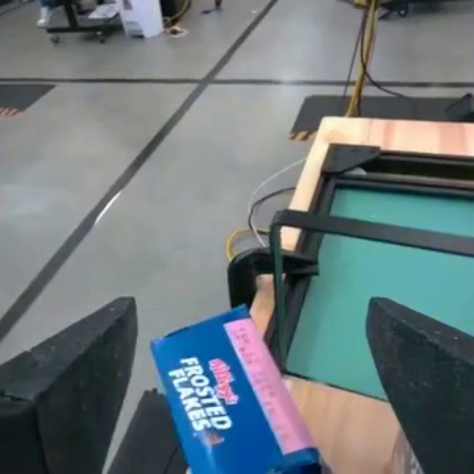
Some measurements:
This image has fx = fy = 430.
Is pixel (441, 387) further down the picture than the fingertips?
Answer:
yes
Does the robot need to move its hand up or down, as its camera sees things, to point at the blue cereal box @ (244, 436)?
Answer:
down
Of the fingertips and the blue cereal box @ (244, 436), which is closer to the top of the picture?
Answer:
the fingertips
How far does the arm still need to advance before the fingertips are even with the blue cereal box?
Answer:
approx. 8 mm
